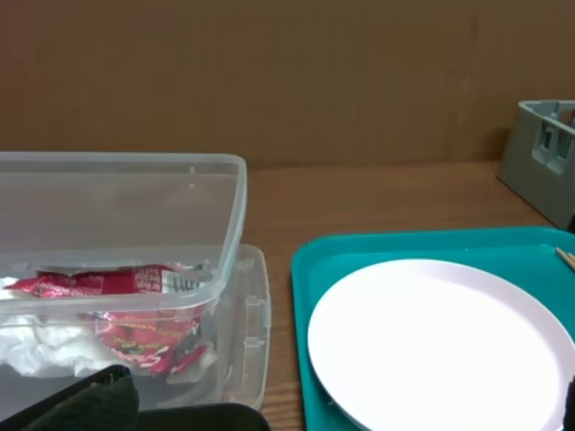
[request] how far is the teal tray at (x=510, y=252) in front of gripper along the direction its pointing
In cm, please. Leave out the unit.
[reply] 32.8
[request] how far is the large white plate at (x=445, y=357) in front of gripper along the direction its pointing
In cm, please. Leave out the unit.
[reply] 17.8
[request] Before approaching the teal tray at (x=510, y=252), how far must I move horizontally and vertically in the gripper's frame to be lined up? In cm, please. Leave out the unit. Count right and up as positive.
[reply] (+15.7, -14.5)
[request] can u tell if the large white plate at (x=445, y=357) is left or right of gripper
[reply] right
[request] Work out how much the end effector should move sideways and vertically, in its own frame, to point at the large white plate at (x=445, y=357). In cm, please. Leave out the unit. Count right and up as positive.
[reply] (+6.5, -14.9)
